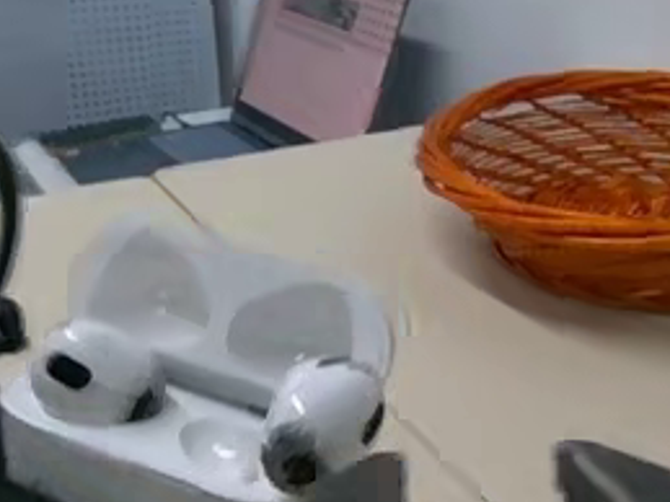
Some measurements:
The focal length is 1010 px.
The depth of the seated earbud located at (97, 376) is 16 cm.
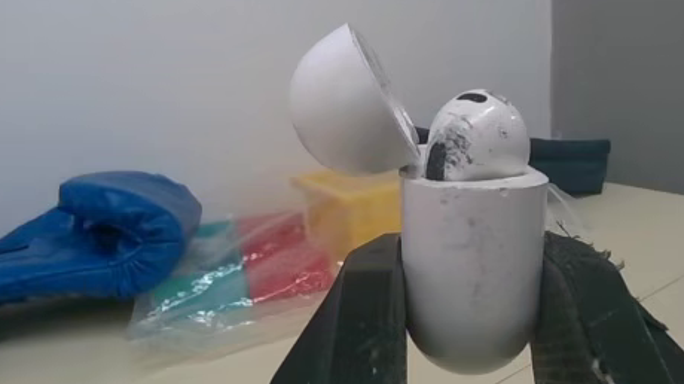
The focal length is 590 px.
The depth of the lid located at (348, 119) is 8 cm.
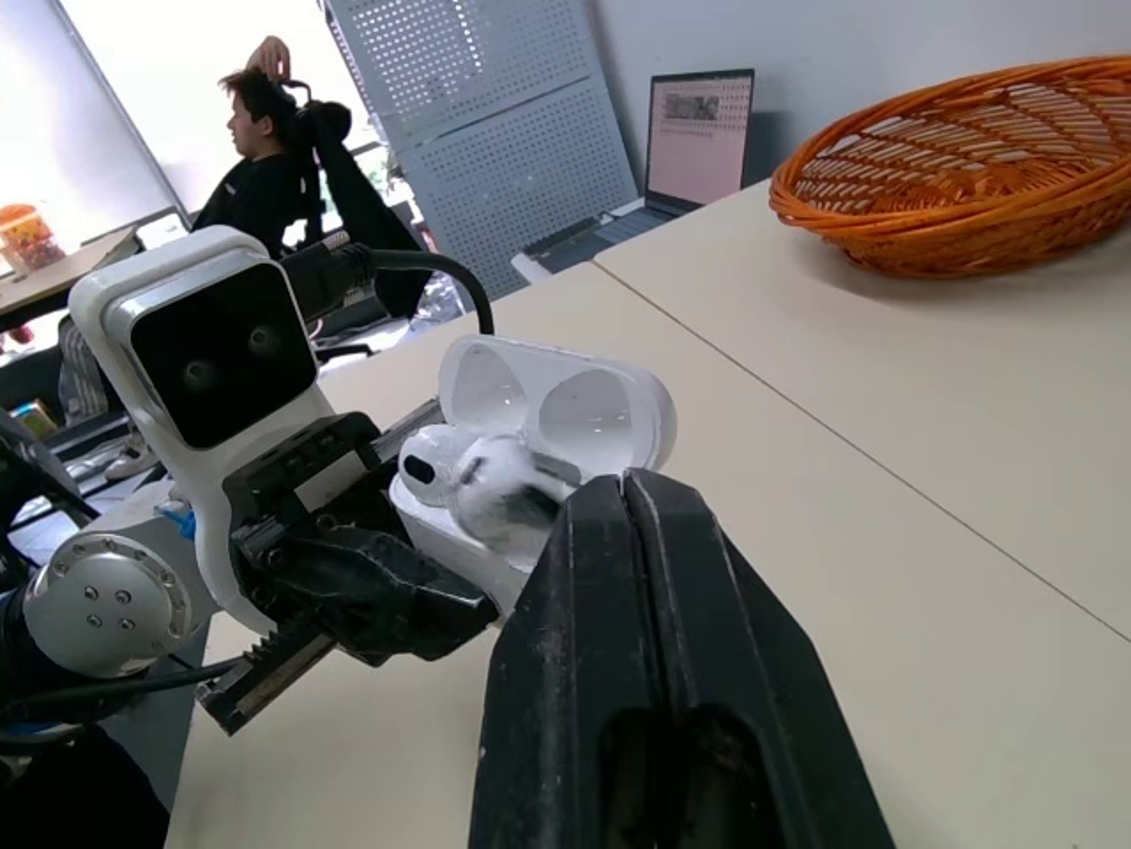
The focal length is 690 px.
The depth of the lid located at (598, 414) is 13 cm.
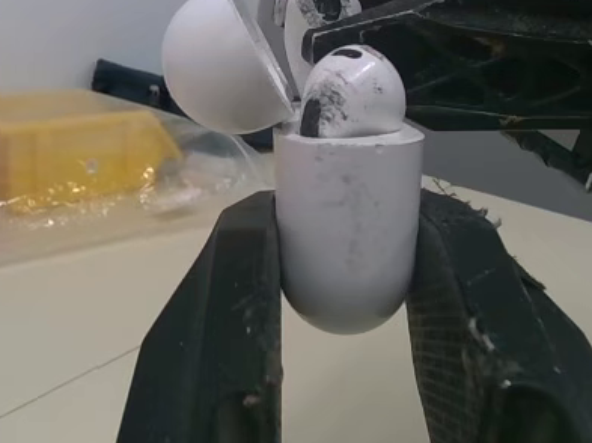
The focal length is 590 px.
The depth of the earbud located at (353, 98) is 8 cm.
